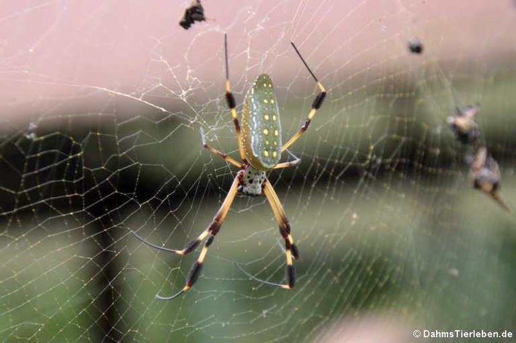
[INFO] straight-line distance the golden silk orb-weaver spider at pixel column 254, row 167 to point column 80, row 19: 68mm.
[INFO] point column 101, row 231 to point column 253, row 17 straight line: 89mm.
[INFO] distance camera to the golden silk orb-weaver spider at pixel column 254, row 167: 229mm.
[INFO] camera-to-point column 101, row 231 distance: 223mm.
[INFO] point column 80, row 19 depth estimate: 214mm.
[INFO] estimated depth of point column 36, row 219: 229mm.
